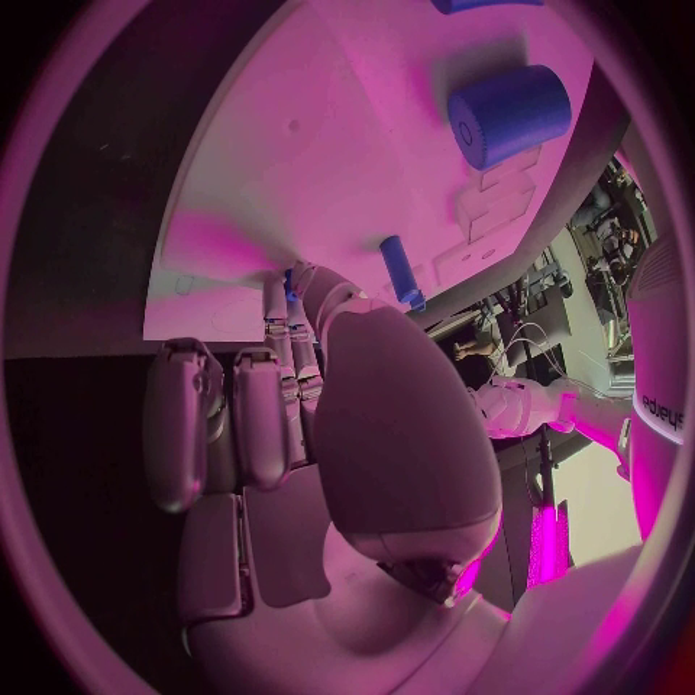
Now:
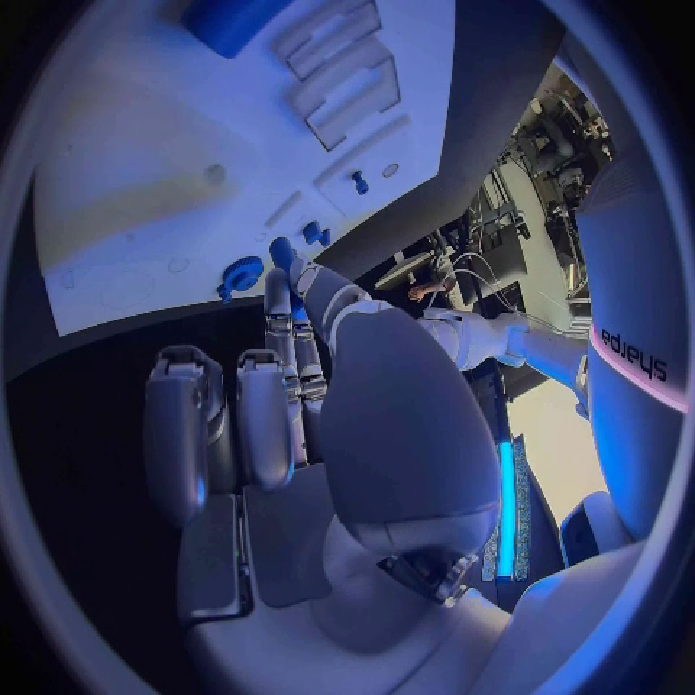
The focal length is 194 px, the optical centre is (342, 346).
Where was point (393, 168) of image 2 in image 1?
[490, 252]
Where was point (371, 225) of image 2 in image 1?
[450, 293]
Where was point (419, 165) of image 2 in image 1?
[507, 248]
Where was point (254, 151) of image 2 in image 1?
[413, 227]
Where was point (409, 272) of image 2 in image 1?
[454, 330]
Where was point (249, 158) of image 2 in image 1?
[407, 232]
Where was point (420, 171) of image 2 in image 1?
[505, 252]
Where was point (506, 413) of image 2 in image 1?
[551, 479]
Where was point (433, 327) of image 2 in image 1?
[500, 395]
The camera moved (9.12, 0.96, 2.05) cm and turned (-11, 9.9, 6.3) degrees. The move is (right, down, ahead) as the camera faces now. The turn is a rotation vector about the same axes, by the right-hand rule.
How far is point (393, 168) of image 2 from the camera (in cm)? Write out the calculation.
Match in image 1: (490, 252)
Lens distortion: too large to triangulate
Estimated depth ≈ 19.9 cm
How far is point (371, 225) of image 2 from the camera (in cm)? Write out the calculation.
Match in image 1: (450, 293)
Lens distortion: too large to triangulate
Estimated depth ≈ 35.6 cm
